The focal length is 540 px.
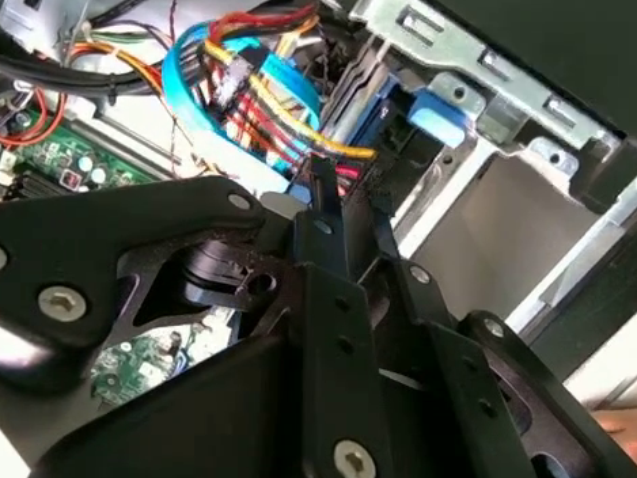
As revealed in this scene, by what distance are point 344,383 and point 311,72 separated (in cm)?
23.3

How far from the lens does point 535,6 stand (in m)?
0.134

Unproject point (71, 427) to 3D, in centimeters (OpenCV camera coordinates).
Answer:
(-3.1, 2.4, 6.6)

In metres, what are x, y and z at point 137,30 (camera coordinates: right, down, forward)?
(-0.100, -0.116, 0.293)

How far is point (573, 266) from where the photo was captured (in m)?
0.169

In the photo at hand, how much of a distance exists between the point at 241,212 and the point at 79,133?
0.254 m

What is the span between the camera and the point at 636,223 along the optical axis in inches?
6.31

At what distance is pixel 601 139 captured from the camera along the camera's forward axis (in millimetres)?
155

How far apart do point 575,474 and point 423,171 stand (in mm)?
100

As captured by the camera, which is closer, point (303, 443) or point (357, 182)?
point (303, 443)

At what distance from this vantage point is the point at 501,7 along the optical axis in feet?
0.441

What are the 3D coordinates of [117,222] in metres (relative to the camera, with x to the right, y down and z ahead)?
(-0.033, -0.003, 0.087)

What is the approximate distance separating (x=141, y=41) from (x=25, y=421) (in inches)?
10.47

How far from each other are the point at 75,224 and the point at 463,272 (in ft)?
0.702

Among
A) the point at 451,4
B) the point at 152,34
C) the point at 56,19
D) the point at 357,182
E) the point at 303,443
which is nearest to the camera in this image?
the point at 303,443

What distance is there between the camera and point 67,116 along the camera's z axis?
1.038 feet

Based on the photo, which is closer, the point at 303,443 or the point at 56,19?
the point at 303,443

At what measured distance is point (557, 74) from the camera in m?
0.141

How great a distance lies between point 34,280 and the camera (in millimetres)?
70

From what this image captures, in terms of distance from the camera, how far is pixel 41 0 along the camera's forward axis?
242 mm

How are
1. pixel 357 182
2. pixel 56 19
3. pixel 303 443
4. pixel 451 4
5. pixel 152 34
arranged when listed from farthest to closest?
pixel 152 34
pixel 56 19
pixel 357 182
pixel 451 4
pixel 303 443
